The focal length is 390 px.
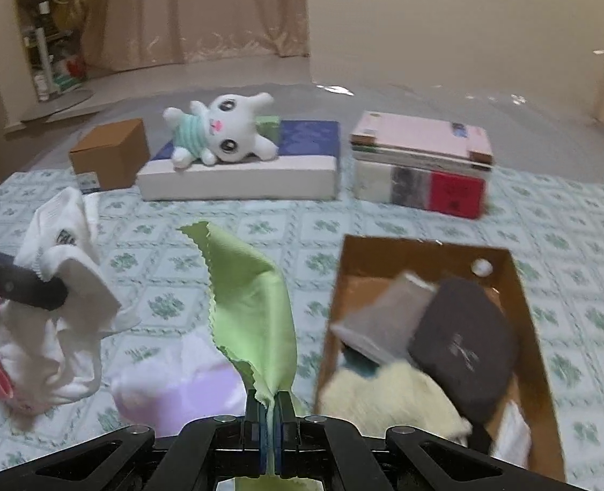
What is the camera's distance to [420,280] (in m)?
0.44

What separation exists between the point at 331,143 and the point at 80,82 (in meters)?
1.99

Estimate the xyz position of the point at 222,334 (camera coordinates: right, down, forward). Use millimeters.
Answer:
(-30, 34, 148)

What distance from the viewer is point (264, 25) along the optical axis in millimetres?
1938

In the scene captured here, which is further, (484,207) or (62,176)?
(62,176)

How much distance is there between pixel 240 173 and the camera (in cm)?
66.5

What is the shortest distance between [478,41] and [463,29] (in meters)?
0.07

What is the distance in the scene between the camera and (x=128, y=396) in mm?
296

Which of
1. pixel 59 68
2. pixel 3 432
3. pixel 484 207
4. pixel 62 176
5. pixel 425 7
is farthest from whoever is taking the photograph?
pixel 59 68

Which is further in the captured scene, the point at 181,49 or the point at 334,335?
the point at 181,49

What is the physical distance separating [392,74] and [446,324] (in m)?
1.23

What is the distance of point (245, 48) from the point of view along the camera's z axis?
2.03 m

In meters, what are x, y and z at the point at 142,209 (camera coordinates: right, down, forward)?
(-0.287, -0.072, 0.690)

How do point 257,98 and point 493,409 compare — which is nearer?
point 493,409

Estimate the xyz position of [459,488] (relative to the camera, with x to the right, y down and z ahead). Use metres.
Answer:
(0.029, 0.041, 0.058)

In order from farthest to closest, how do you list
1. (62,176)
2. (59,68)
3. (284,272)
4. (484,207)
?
1. (59,68)
2. (62,176)
3. (484,207)
4. (284,272)

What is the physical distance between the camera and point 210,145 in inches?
25.99

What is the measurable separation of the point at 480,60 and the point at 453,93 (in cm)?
18.1

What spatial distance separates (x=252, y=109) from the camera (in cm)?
65.8

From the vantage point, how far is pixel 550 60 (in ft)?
4.00

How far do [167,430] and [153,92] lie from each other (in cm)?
162.6

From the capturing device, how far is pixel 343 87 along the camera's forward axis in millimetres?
1319

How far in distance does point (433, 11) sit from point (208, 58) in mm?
1302
